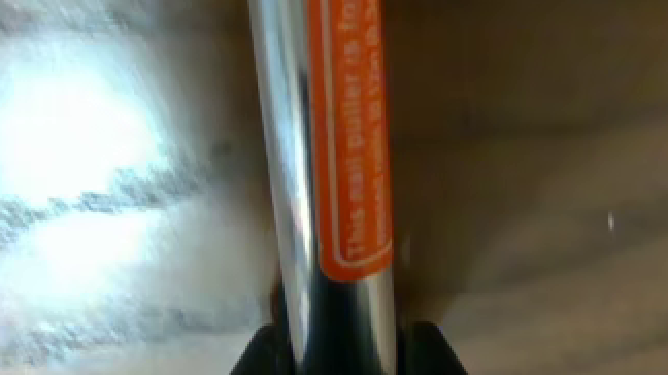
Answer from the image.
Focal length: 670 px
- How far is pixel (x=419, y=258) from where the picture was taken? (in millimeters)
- approximately 94 millimeters
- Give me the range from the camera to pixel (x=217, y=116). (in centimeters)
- approximately 8.1 centimeters
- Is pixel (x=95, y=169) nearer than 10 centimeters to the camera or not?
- yes
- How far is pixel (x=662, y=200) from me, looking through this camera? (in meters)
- approximately 0.090 meters
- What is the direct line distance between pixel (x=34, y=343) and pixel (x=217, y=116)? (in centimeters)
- approximately 4.8 centimeters
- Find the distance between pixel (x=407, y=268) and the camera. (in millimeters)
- approximately 95 millimeters
